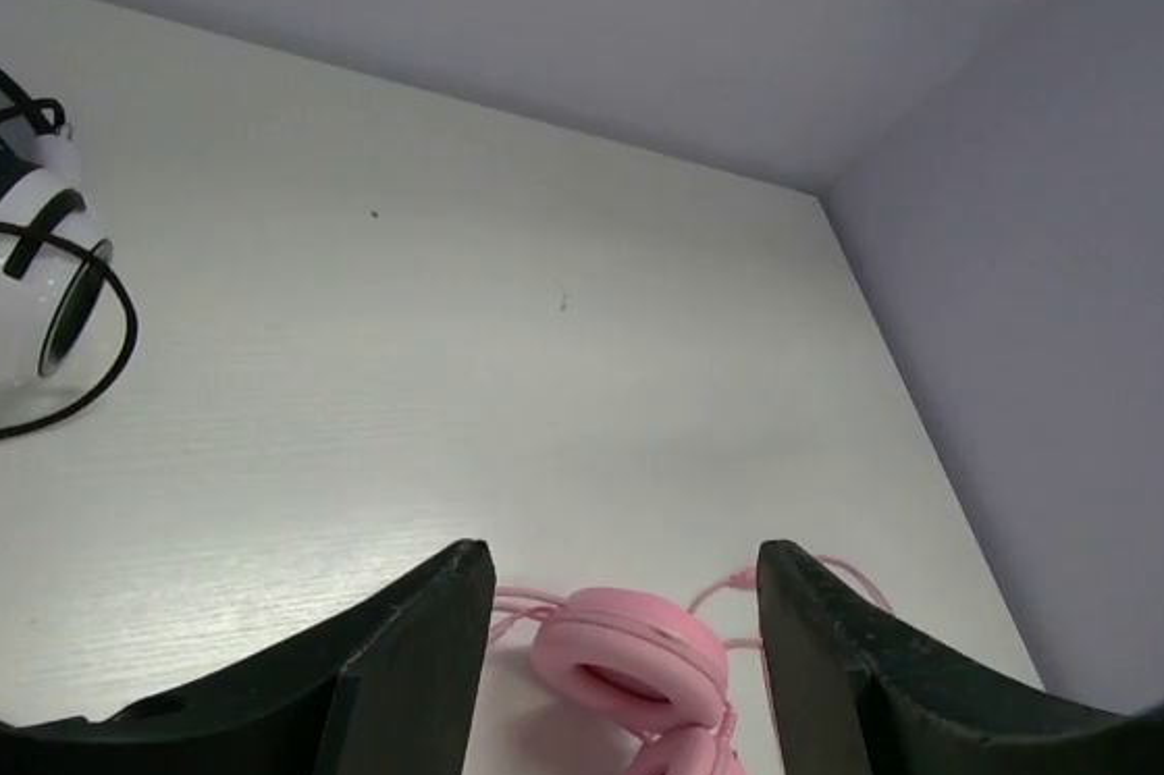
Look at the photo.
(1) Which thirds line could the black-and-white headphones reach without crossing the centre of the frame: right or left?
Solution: left
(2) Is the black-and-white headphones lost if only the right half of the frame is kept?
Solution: yes
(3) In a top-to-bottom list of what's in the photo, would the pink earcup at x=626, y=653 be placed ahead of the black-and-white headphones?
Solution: no
